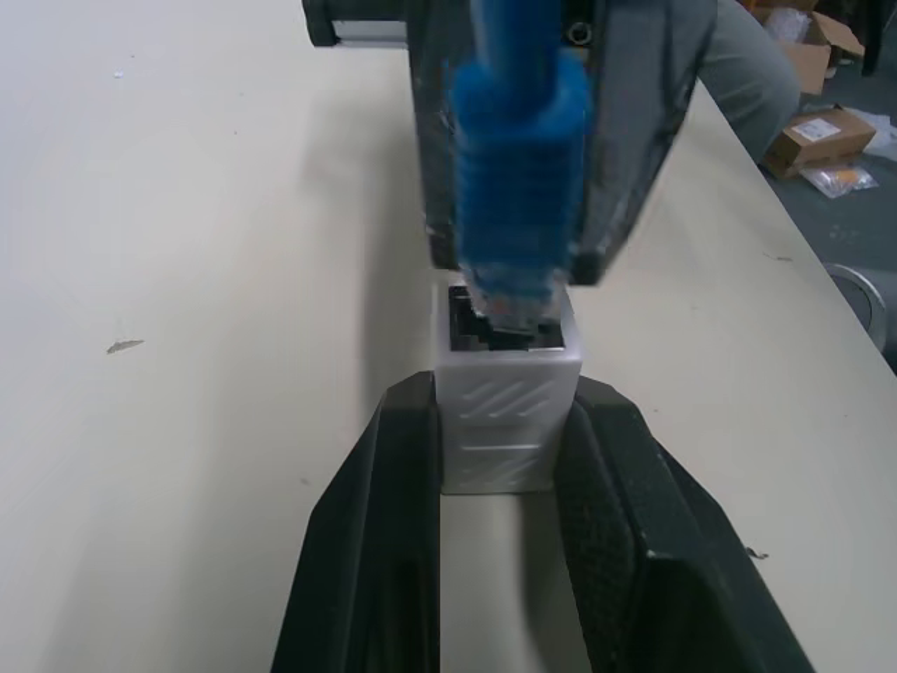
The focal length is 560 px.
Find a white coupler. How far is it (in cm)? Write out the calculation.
Pixel: (506, 408)
Opposite edges: (435, 385), (574, 394)
Span in the image = √((574 - 435)² + (394 - 385)²) = 139 px
True span ≈ 2.0 cm
Distance from the camera = focal length × true span / span in the image = 560 × 2.0 / 139 = 8.1 cm
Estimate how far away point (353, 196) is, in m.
0.171
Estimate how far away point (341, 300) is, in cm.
13.9
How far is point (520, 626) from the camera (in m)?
0.087
